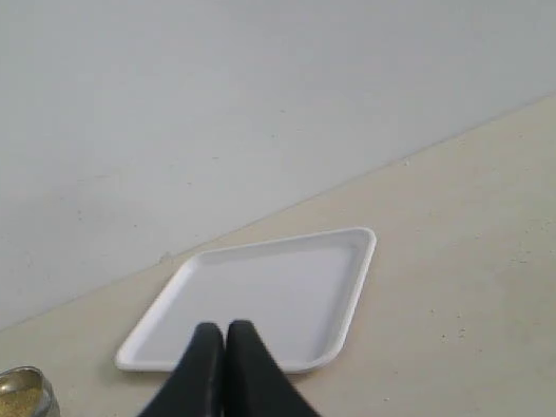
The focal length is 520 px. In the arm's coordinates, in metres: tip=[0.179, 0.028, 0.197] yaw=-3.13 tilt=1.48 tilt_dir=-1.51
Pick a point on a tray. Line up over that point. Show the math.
Tray: pixel (261, 295)
Going straight down, the gripper lands: below the image
Error right in the image ≈ -0.070 m
Error up in the image ≈ 0.358 m
Image right, in the arm's axes = (cos(yaw), sin(yaw)) = (cos(-3.13), sin(-3.13)) = (-1.000, -0.012)
Image up, in the arm's axes = (-sin(yaw), cos(yaw)) = (0.012, -1.000)
Move = error right × image right + error up × image up = -0.070 × (-1.000, -0.012) + 0.358 × (0.012, -1.000) = (0.074, -0.357) m
New position = tip + move = (0.179, 0.028) + (0.074, -0.357) = (0.253, -0.329) m
Length of the move = √(0.074² + (-0.357)²) = 0.365 m
Lined up to begin with (within 0.02 m)? 0.365 ≥ 0.02, so no
